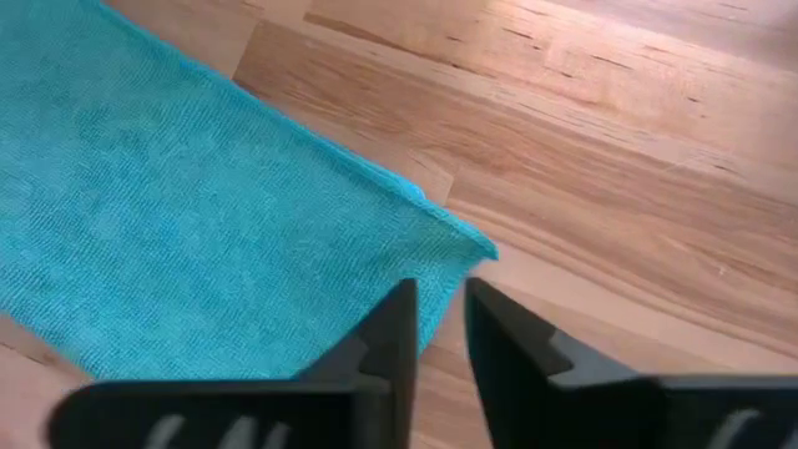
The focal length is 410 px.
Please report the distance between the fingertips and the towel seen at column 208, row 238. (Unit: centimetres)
12.8

